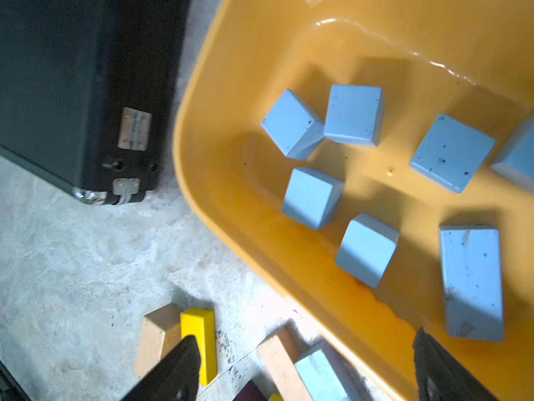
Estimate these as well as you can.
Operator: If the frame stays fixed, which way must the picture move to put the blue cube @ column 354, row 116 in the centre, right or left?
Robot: left
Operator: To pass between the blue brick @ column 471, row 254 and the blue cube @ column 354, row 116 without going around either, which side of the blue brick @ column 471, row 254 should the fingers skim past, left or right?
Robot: left
